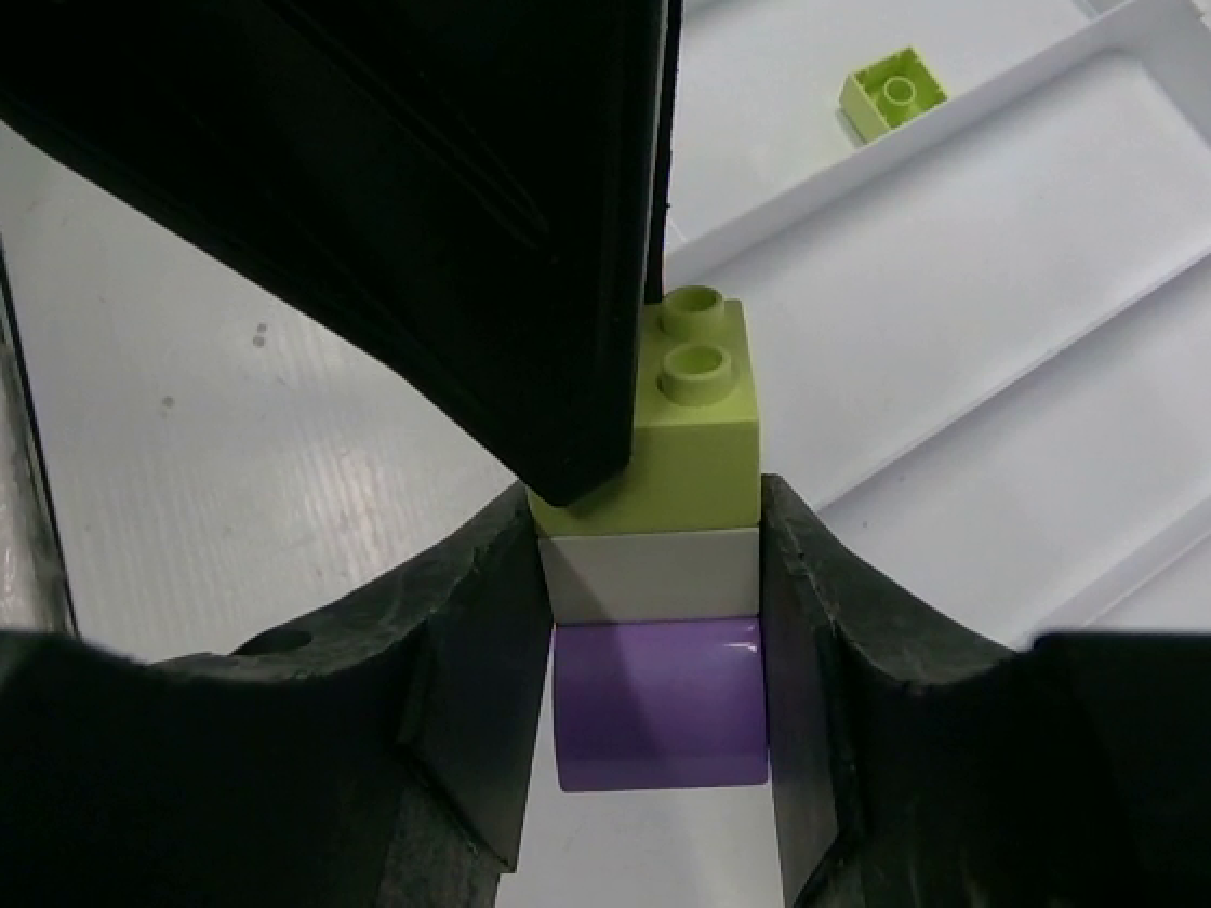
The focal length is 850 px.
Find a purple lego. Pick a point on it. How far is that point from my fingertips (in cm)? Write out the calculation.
Where the fingertips would meet: pixel (657, 490), depth ≈ 14.9 cm
Purple lego: pixel (658, 701), depth ≈ 12.5 cm
Ahead = object depth − fingertip depth = 12.5 − 14.9 = -2.4 cm
Right of the fingertips ≈ 0.1 cm
Down from the fingertips ≈ 2.8 cm
Total distance = √(ahead² + right² + down²) = √((-2.4)² + 0.1² + 2.8²) = 3.7 cm
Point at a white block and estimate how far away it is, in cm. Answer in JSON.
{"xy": [634, 578], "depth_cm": 12.6}
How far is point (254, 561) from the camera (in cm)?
30.1
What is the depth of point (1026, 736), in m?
0.04
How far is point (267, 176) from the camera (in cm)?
7.8
